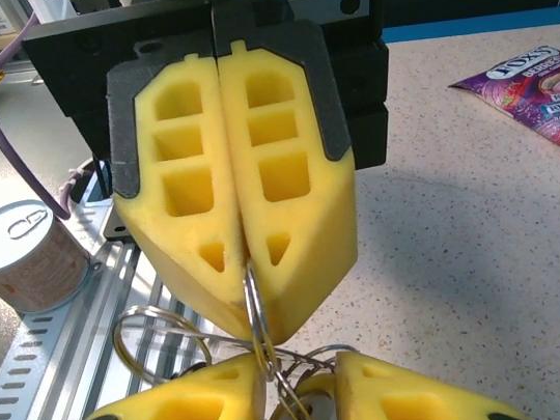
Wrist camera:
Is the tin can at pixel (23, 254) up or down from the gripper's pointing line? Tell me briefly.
Move down.
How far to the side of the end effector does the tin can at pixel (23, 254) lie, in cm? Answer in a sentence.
Measured sideways from the fingers, the position of the tin can at pixel (23, 254) is 20.4 centimetres to the left.
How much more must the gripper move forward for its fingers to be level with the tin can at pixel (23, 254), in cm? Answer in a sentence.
The fingertips would draw level with the tin can at pixel (23, 254) after a forward move of 18.8 centimetres.
